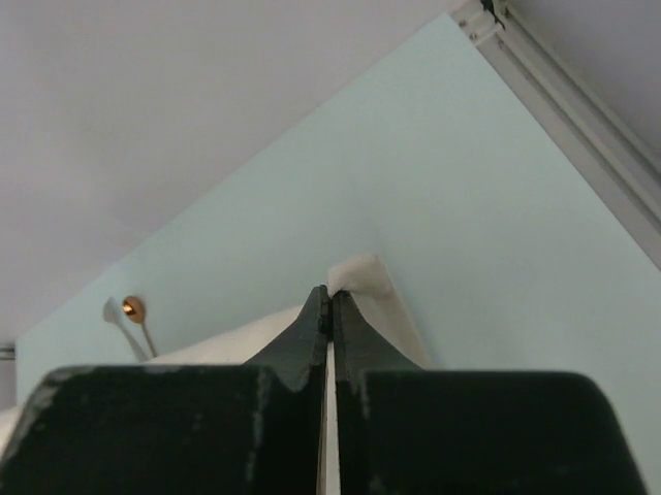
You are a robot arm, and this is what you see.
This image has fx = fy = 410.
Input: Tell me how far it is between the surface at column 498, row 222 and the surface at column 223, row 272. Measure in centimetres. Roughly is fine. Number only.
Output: 42
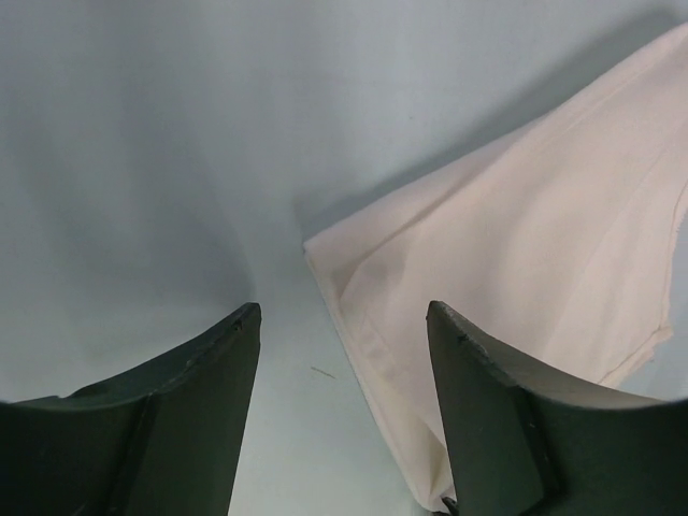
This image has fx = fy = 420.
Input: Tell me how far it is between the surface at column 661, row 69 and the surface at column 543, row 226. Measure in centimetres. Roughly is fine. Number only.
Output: 11
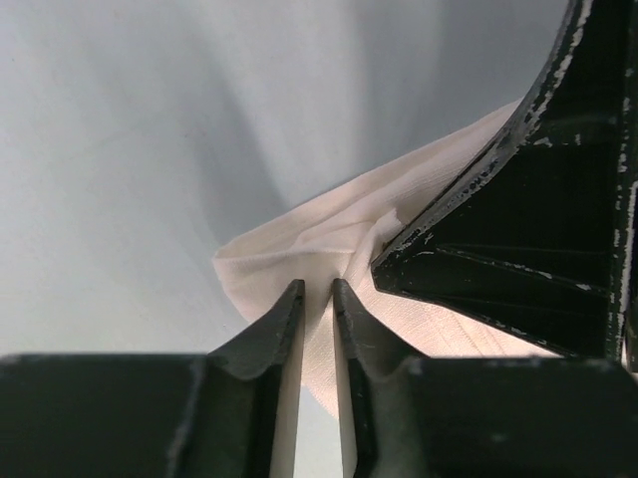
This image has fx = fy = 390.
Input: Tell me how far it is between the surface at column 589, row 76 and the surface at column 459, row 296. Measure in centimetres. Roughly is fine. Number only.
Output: 8
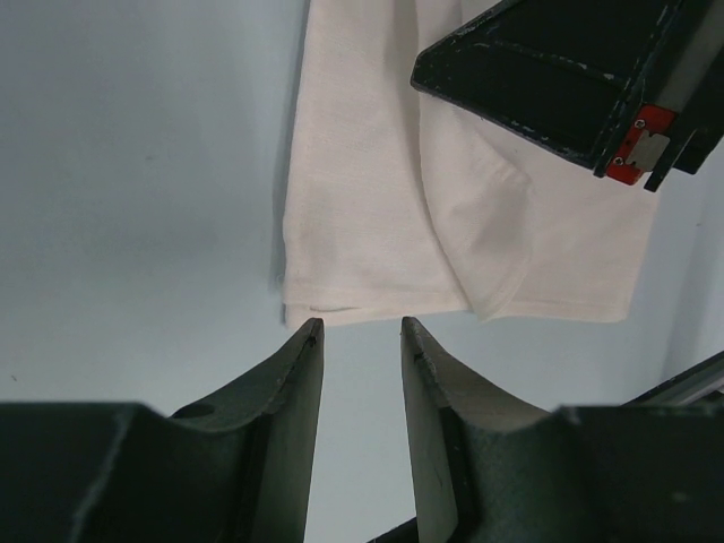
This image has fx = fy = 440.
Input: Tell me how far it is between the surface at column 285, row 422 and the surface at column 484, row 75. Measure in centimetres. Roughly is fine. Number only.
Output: 14
